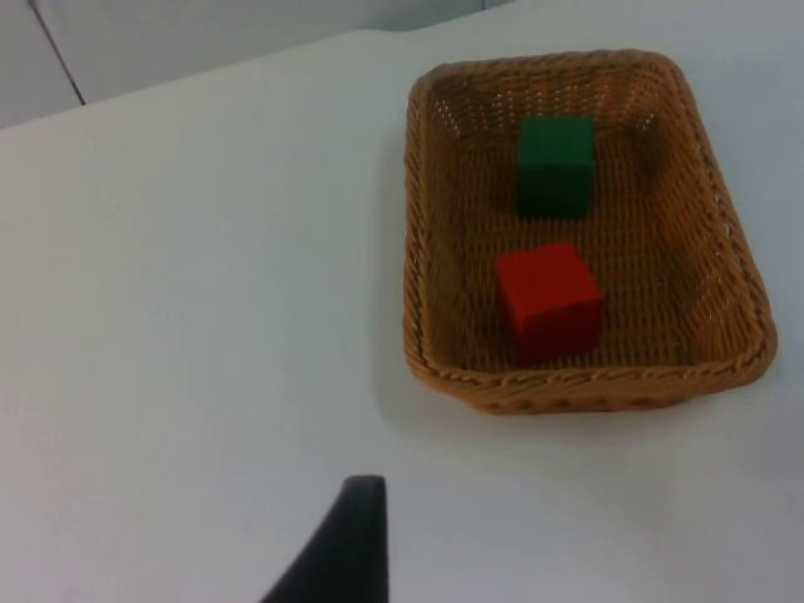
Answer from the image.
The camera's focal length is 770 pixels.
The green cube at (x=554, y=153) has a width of 0.05 metres.
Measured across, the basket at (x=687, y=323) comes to 0.20 metres.
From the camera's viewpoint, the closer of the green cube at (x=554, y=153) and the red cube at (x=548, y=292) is the red cube.
